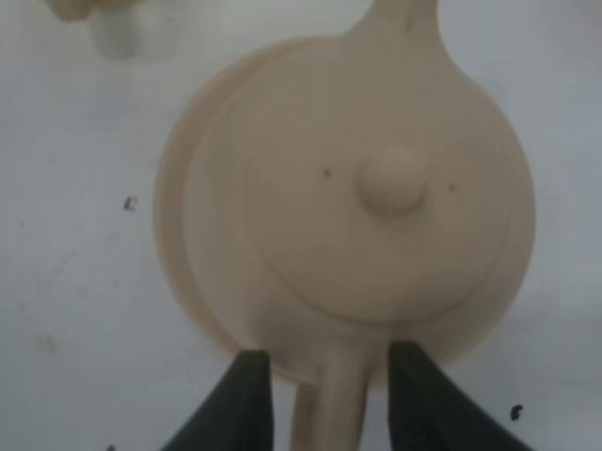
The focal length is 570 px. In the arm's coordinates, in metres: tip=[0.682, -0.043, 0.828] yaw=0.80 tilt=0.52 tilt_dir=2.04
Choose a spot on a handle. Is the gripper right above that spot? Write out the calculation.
Handle: at (329, 409)
Going straight down, the gripper lands at: (308, 365)
Offset right in the picture ≈ 0.005 m
Offset up in the picture ≈ -0.009 m
Picture right, in the arm's axes = (cos(yaw), sin(yaw)) = (cos(0.80), sin(0.80)) = (0.697, 0.717)
Picture up, in the arm's axes = (-sin(yaw), cos(yaw)) = (-0.717, 0.697)
Move = offset right × picture right + offset up × picture up = 0.005 × (0.697, 0.717) + (-0.009) × (-0.717, 0.697) = (0.010, -0.003) m
New position = tip + move = (0.682, -0.043) + (0.010, -0.003) = (0.692, -0.046) m
Length of the move = √(0.010² + (-0.003)²) = 0.010 m
Lined up (within 0.02 m)? 0.010 < 0.02, so yes
